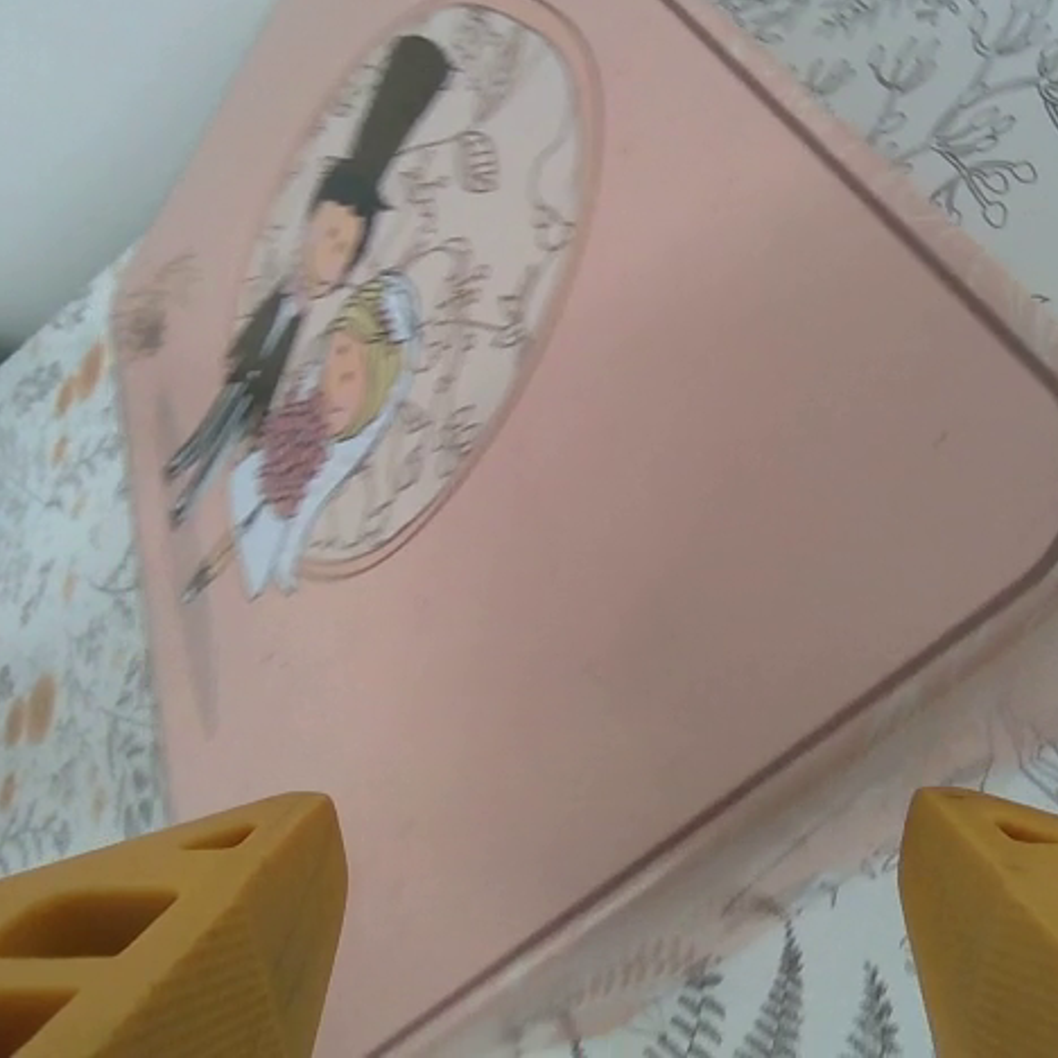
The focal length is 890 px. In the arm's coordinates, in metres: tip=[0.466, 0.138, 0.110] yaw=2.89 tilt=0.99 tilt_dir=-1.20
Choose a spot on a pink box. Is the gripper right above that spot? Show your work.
Pink box: at (656, 516)
Going straight down, the gripper lands at: (687, 833)
Offset right in the picture ≈ -0.002 m
Offset up in the picture ≈ 0.038 m
Picture right, in the arm's axes = (cos(yaw), sin(yaw)) = (cos(2.89), sin(2.89)) = (-0.969, 0.249)
Picture up, in the arm's axes = (-sin(yaw), cos(yaw)) = (-0.249, -0.969)
Move = offset right * picture right + offset up * picture up = -0.002 * (-0.969, 0.249) + 0.038 * (-0.249, -0.969) = (-0.008, -0.037) m
New position = tip + move = (0.466, 0.138) + (-0.008, -0.037) = (0.458, 0.101) m
Distance to move = sqrt((-0.008)^2 + (-0.037)^2) = 0.038 m
Lined up (within 0.02 m)? 0.038 >= 0.02, so no
